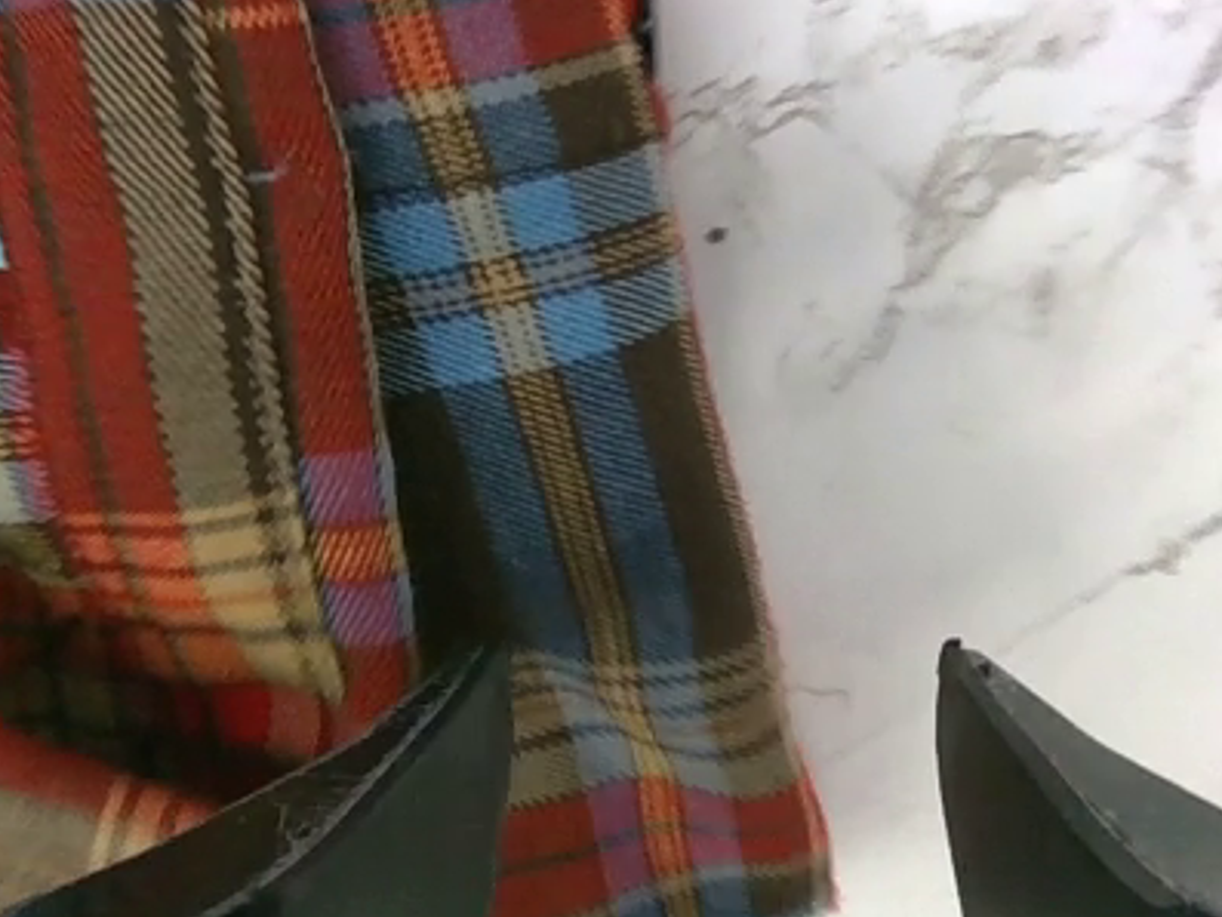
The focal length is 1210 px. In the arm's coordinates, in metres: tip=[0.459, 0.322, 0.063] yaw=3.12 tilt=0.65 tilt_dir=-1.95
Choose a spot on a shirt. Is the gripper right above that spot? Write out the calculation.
Shirt: at (223, 324)
Spot straight below the gripper: (720, 678)
Error right in the picture ≈ -0.051 m
Error up in the picture ≈ 0.046 m
Picture right, in the arm's axes = (cos(yaw), sin(yaw)) = (cos(3.12), sin(3.12)) = (-1.000, 0.022)
Picture up, in the arm's axes = (-sin(yaw), cos(yaw)) = (-0.022, -1.000)
Move = error right × picture right + error up × picture up = -0.051 × (-1.000, 0.022) + 0.046 × (-0.022, -1.000) = (0.050, -0.047) m
New position = tip + move = (0.459, 0.322) + (0.050, -0.047) = (0.509, 0.275) m
Length of the move = √(0.050² + (-0.047)²) = 0.069 m
Lined up (within 0.02 m)? 0.069 ≥ 0.02, so no
